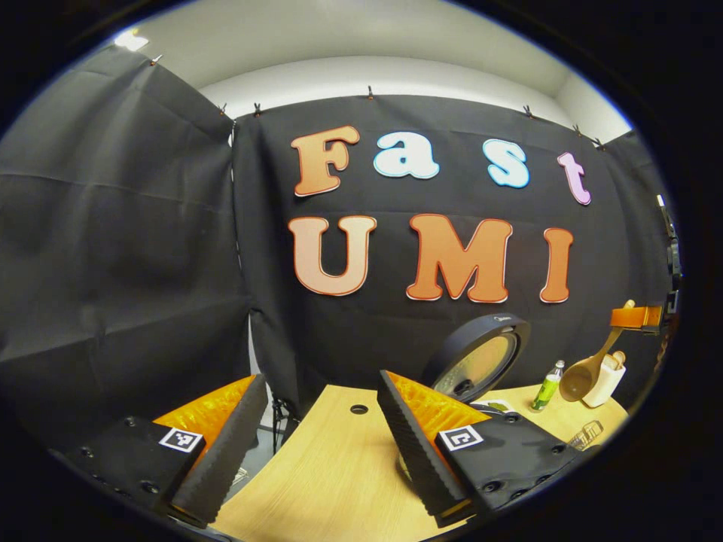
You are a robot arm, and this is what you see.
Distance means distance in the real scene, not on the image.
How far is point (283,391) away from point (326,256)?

Looks like 77.8cm.

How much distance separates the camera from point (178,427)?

Approximately 5.9cm.

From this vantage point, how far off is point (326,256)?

I'd estimate 88.5cm.

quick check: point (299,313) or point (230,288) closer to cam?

Point (230,288) is the nearer one.

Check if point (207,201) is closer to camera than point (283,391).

Yes.

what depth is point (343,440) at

Somewhere near 49.3cm.

